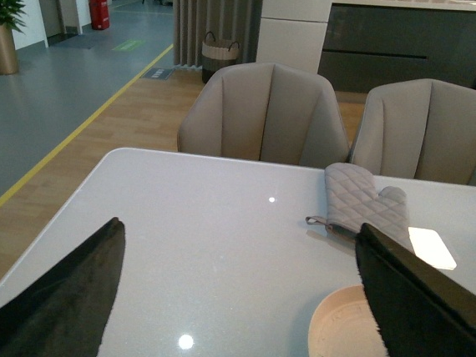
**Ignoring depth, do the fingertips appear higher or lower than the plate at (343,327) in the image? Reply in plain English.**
In the image, the fingertips appear higher than the plate at (343,327).

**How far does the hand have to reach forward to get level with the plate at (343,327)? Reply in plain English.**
For the fingertips to be even with the plate at (343,327), the arm must advance 185 mm.

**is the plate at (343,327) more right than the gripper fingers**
yes

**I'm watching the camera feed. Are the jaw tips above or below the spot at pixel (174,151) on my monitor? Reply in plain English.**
In the picture, the jaw tips are below the spot at pixel (174,151).

